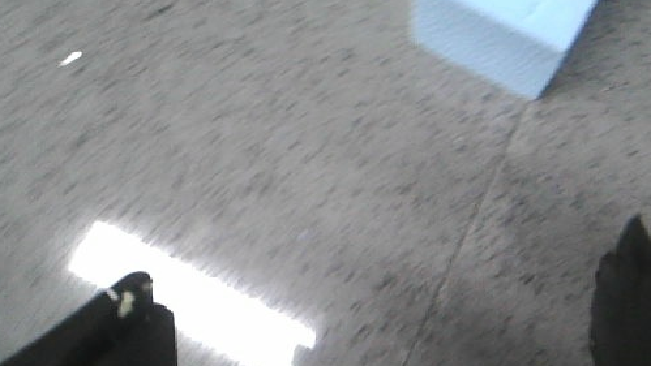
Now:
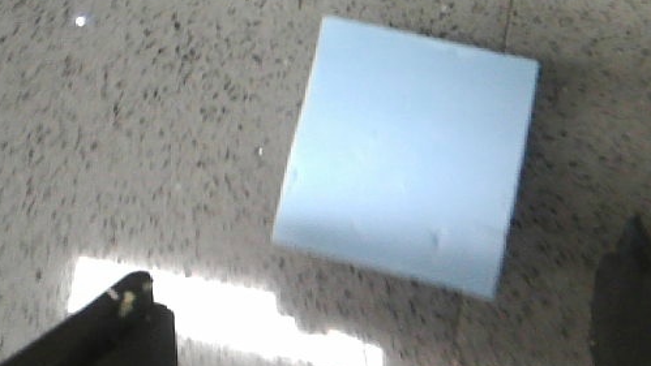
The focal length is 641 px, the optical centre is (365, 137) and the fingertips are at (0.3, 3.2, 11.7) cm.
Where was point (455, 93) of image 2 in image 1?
out of view
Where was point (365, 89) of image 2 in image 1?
out of view
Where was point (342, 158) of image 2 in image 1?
out of view
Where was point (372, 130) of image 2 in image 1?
out of view
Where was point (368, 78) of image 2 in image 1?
out of view
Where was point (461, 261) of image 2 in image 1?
[547, 23]
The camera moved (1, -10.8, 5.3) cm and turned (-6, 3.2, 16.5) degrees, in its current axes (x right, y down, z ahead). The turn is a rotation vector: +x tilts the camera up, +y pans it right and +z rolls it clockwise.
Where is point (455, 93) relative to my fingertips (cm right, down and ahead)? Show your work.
Same point in image 1: out of view, so can't triangulate
Depth: about 16.9 cm
Right of the camera = (x - centre x) * depth / focal length = (455 - 365) * 16.9 / 641 = 2.4 cm
Down from the camera = (y - centre y) * depth / focal length = (93 - 137) * 16.9 / 641 = -1.2 cm
Offset = (right, down, depth) - fingertips = (2.4, -1.2, 16.9) - (0.3, 3.2, 11.7) = (2.1, -4.4, 5.2) cm
Between the fingers? no
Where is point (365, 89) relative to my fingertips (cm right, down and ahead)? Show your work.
Same point in image 1: out of view, so can't triangulate
Depth: about 17.1 cm
Right of the camera = (x - centre x) * depth / focal length = (365 - 365) * 17.1 / 641 = 0.0 cm
Down from the camera = (y - centre y) * depth / focal length = (89 - 137) * 17.1 / 641 = -1.3 cm
Offset = (right, down, depth) - fingertips = (0.0, -1.3, 17.1) - (0.3, 3.2, 11.7) = (-0.3, -4.5, 5.4) cm
Between the fingers? no
